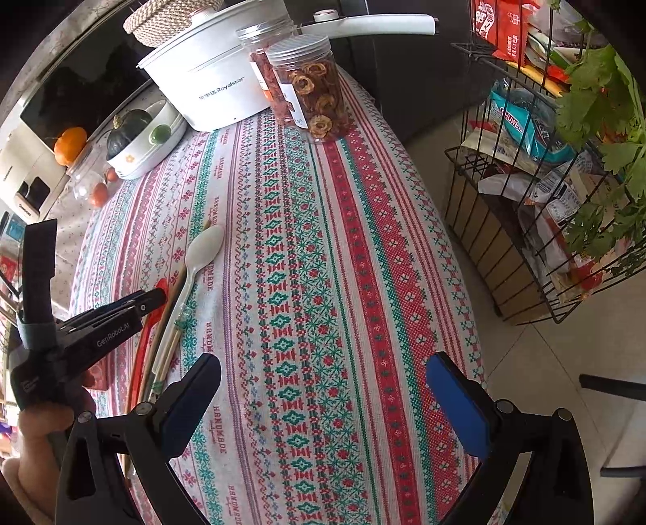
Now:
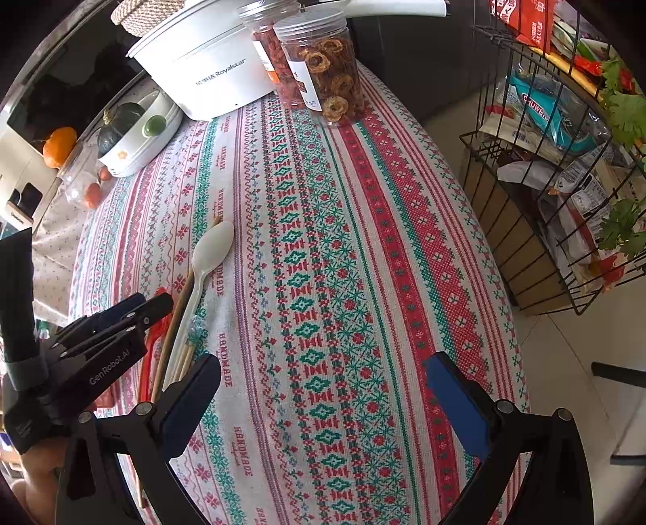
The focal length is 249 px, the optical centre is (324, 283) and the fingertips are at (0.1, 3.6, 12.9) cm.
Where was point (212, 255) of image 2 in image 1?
[204, 254]
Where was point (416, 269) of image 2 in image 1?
[377, 270]
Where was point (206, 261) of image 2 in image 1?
[198, 259]
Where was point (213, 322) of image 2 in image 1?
[202, 313]
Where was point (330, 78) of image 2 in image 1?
[315, 99]
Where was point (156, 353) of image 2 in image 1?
[150, 340]
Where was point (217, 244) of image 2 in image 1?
[208, 245]
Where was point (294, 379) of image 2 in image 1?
[267, 363]
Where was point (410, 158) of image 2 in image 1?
[383, 172]
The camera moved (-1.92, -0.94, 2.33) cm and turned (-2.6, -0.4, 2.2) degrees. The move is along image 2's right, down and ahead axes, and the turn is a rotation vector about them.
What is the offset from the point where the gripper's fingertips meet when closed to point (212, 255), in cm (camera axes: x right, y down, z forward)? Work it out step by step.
Same point in image 1: (204, 254)
Lens distortion: small
Corrected for the turn = (204, 254) rotated by (2.6, 0.4, -2.2) degrees = (204, 247)
Shift in x = 204 - 212 = -8 px, too small to triangulate
Depth by eye ~ 18.8 cm
Right of the camera ~ -9.2 cm
Down from the camera ~ -2.3 cm
Offset = (right, down, depth) - fingertips = (-9.2, -2.3, 18.8) - (0.1, 3.6, 12.9) = (-9.3, -5.9, 5.9) cm
Between the fingers? no
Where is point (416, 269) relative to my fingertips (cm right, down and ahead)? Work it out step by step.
Same point in image 1: (377, 270)
Lens distortion: small
Corrected for the turn = (377, 270) rotated by (2.6, 0.4, -2.2) degrees = (378, 257)
Shift in x = 378 - 416 = -38 px
Pixels from centre = 378 - 324 = 54 px
Depth = (focal length * move right - pixels from centre * move ahead) / shift = (249 * (-1.92) - 54 * 2.33) / (-38) = (-478.08 - 125.82) / (-38) = -603.9 / (-38) = 15.9 cm
Right of the camera ~ 6.1 cm
Down from the camera ~ -1.0 cm
Offset = (right, down, depth) - fingertips = (6.1, -1.0, 15.9) - (0.1, 3.6, 12.9) = (6.0, -4.6, 3.0) cm
Between the fingers? no
